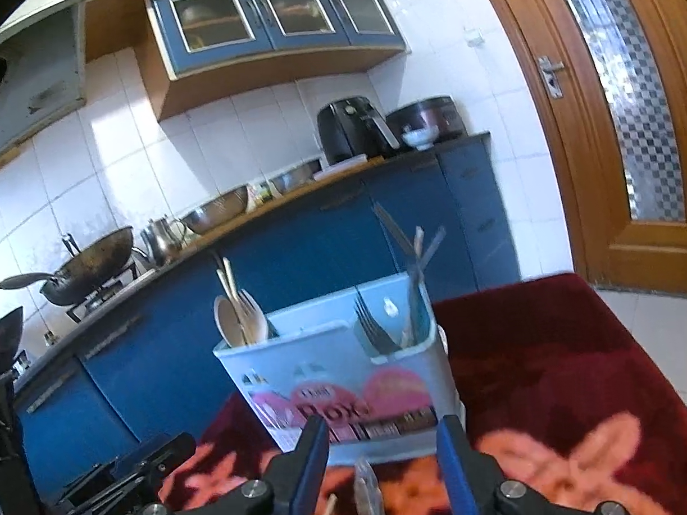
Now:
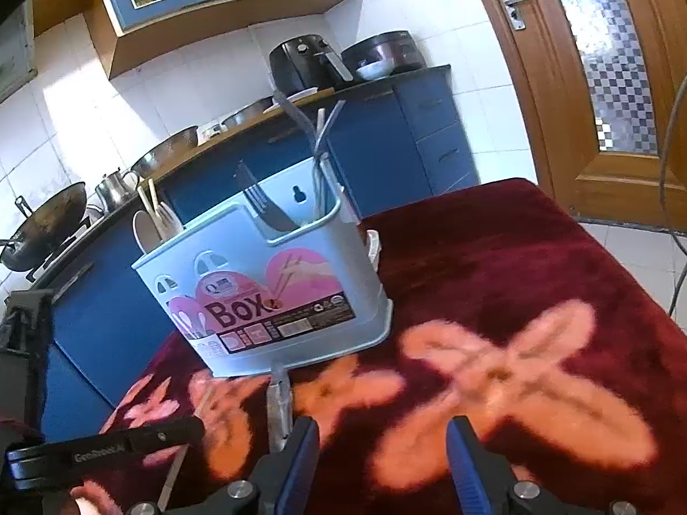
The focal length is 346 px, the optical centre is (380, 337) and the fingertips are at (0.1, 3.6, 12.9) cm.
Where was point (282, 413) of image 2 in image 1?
[372, 509]
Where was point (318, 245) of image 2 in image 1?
[417, 367]
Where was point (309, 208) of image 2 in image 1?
[401, 323]
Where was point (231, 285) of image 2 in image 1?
[328, 393]
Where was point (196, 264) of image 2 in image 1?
[293, 369]
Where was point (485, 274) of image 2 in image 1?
[549, 384]
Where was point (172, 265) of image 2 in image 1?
[264, 365]
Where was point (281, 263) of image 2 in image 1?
[381, 379]
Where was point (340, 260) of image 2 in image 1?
[433, 379]
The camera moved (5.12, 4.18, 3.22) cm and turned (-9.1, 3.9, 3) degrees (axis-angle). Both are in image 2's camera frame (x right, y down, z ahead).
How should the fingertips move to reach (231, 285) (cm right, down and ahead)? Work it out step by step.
Match in image 1: (328, 393)
Lens distortion: too large to triangulate
Estimated depth: about 23.4 cm
Right of the camera: about -10.9 cm
Down from the camera: about -3.8 cm
From the fingertips = (right, down, depth) - fingertips = (-10.9, -3.8, 23.4) - (0.1, 3.6, 12.9) = (-11.0, -7.4, 10.5) cm
Would closing now pinch that exact spot? no
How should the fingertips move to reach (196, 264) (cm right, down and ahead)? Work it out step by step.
Match in image 1: (293, 369)
Lens distortion: too large to triangulate
Estimated depth: about 22.7 cm
Right of the camera: about -13.7 cm
Down from the camera: about -5.5 cm
From the fingertips = (right, down, depth) - fingertips = (-13.7, -5.5, 22.7) - (0.1, 3.6, 12.9) = (-13.8, -9.1, 9.8) cm
Would closing now pinch that exact spot? no
